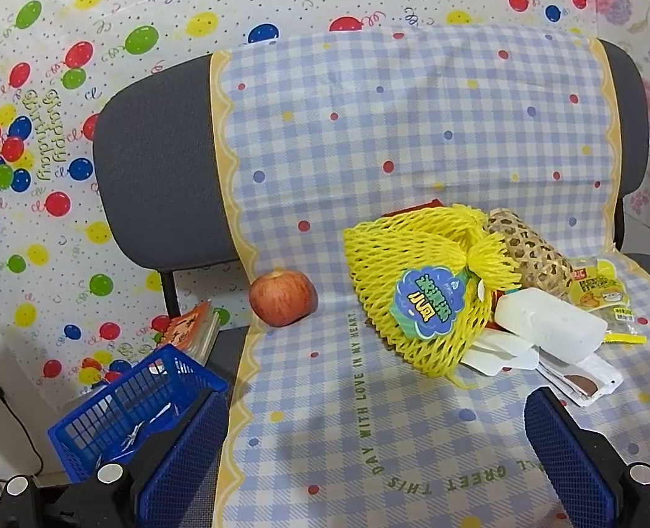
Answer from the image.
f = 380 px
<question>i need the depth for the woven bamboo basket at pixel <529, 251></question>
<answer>396 mm</answer>
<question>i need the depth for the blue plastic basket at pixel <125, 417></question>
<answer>333 mm</answer>
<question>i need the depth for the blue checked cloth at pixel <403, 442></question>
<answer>286 mm</answer>
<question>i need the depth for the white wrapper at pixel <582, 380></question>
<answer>277 mm</answer>
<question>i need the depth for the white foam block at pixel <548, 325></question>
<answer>302 mm</answer>
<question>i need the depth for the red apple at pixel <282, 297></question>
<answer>459 mm</answer>
